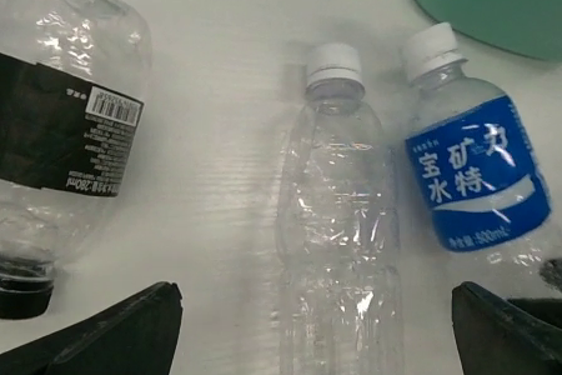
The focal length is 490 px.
Q1. If the black-labelled bottle at (48, 113) and the blue-labelled bottle at (470, 149) exchange spots in this image, where does the black-labelled bottle at (48, 113) sit relative to the blue-labelled bottle at (470, 149), right or left?
A: left
B: right
A1. B

Q2. Would it be wrong to say the gripper is to the right of the black-labelled bottle at (48, 113) in the wrist camera image?
A: yes
B: no
A2. B

